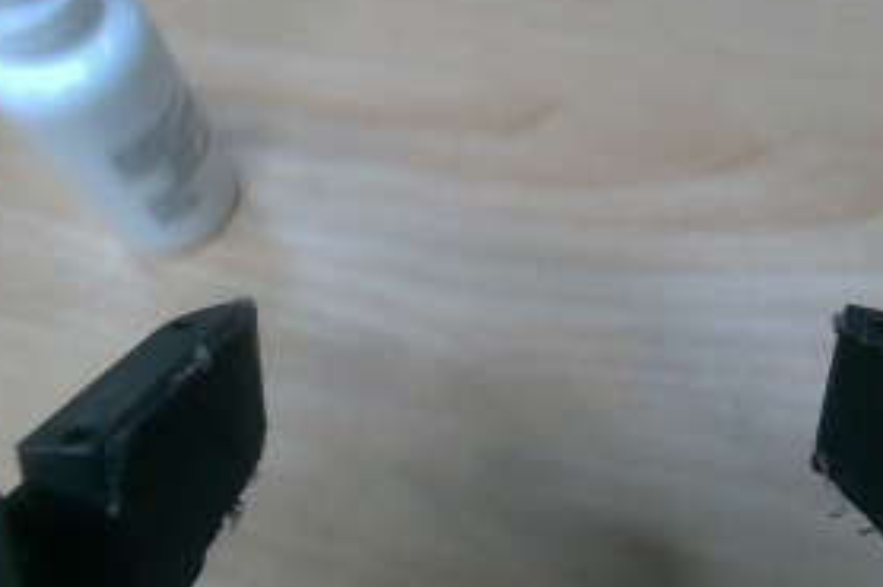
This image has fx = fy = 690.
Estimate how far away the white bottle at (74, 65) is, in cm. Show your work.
True size ≈ 2.8 cm
Endpoints: (17, 123), (139, 2)
Size in pixels = √((139 - 17)² + (123 - 2)²) = 172 px
Distance from the camera = focal length · true size / size in pixels = 690 · 2.8 / 172 = 11.2 cm
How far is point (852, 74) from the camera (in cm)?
17.5
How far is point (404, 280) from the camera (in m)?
0.15
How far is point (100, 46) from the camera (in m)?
0.11
